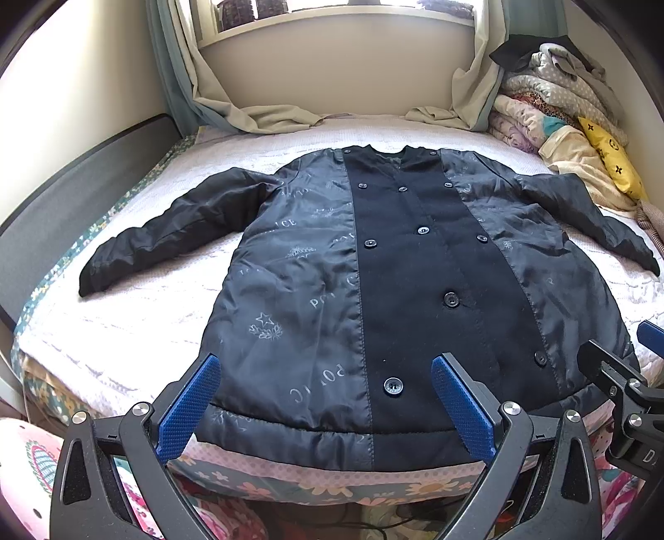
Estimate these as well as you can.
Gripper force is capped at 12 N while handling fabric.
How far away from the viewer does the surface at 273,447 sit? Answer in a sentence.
The camera is 14.1 centimetres from the surface at 273,447.
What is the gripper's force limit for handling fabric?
The gripper force is limited to 12 N when handling fabric.
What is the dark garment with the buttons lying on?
A bed with a pale cover
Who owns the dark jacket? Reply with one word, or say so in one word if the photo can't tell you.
Unknown
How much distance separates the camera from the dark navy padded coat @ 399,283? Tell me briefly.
Looks like 24.1 centimetres.
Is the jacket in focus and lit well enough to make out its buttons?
Yes, the jacket is sharp and bright enough for its buttons to be seen clearly.
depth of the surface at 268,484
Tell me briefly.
Estimated at 16.1 centimetres.
